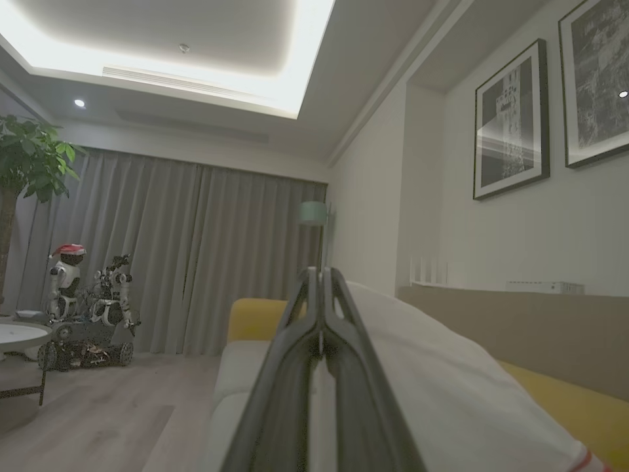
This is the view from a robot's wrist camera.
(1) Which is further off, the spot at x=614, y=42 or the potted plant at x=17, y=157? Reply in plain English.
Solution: Between the spot at x=614, y=42 and the potted plant at x=17, y=157, the object deeper in the scene is the potted plant at x=17, y=157.
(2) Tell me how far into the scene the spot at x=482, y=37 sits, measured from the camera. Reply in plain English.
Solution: The estimated depth of the spot at x=482, y=37 from the camera is 1.60m.
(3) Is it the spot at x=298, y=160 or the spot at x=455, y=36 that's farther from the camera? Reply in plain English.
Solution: Measured from the camera, the farther of the spot at x=298, y=160 and the spot at x=455, y=36 is the spot at x=298, y=160.
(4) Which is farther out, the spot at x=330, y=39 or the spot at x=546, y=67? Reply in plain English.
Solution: Between the spot at x=546, y=67 and the spot at x=330, y=39, the one that lies farther from the camera is the spot at x=330, y=39.
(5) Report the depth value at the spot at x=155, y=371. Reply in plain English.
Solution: The spot at x=155, y=371 sits 2.62m from the camera.
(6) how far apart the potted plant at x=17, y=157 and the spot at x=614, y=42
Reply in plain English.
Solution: The direct distance between the potted plant at x=17, y=157 and the spot at x=614, y=42 works out to 3.53m.
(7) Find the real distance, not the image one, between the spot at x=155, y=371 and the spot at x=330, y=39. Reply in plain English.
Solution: The straight-line distance between the spot at x=155, y=371 and the spot at x=330, y=39 is 2.84m.
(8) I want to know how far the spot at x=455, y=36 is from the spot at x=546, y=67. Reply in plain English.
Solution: The Euclidean distance from the spot at x=455, y=36 to the spot at x=546, y=67 measures 0.51m.
